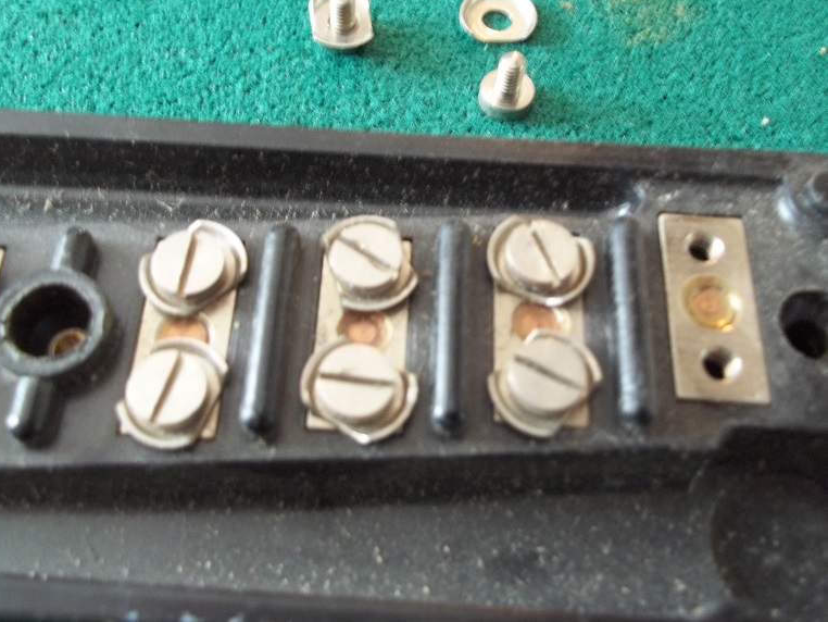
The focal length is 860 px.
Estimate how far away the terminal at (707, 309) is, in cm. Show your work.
Edge pixels: (703, 216), (723, 403)
True size ~ 2.2 cm
Apparent size = sqrt((723 - 703)**2 + (403 - 216)**2) = 188 px
Distance from the camera = focal length * true size / apparent size = 860 * 2.2 / 188 = 10.1 cm
